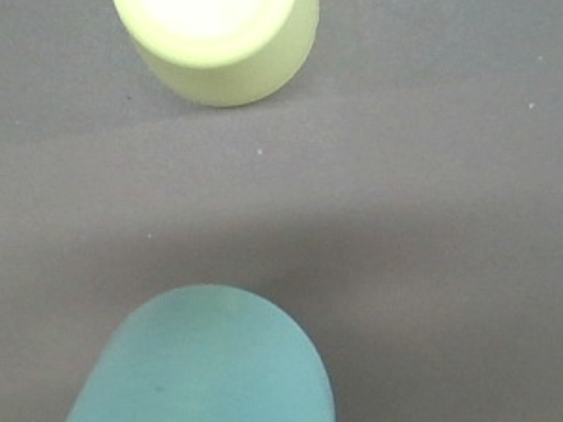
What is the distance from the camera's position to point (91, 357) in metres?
0.31

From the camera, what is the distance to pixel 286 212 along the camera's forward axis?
304 millimetres

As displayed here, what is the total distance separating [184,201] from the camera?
303 mm

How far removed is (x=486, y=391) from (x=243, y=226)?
0.414 feet

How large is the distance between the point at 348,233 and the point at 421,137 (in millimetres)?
49

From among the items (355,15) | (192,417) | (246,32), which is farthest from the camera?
(355,15)

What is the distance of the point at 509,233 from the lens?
30.5 centimetres

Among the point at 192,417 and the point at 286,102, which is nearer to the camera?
the point at 192,417

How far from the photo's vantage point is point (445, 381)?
312 mm

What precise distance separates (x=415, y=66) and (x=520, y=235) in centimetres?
8.2

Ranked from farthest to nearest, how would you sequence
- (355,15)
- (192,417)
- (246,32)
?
(355,15)
(246,32)
(192,417)

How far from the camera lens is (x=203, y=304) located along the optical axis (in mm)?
191

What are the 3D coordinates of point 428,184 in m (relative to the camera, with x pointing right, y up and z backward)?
(0.060, 0.010, -0.303)

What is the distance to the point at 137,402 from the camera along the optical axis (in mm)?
140

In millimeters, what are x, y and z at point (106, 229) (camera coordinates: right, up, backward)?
(-75, -8, -304)

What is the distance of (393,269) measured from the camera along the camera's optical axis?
12.07 inches

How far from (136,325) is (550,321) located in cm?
19.4

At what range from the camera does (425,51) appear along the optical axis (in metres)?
0.30

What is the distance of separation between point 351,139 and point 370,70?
1.12 inches

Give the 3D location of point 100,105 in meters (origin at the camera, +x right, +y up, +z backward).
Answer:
(-0.075, 0.043, -0.298)

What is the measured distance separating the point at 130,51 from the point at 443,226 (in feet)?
0.48

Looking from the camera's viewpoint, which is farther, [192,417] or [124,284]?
[124,284]
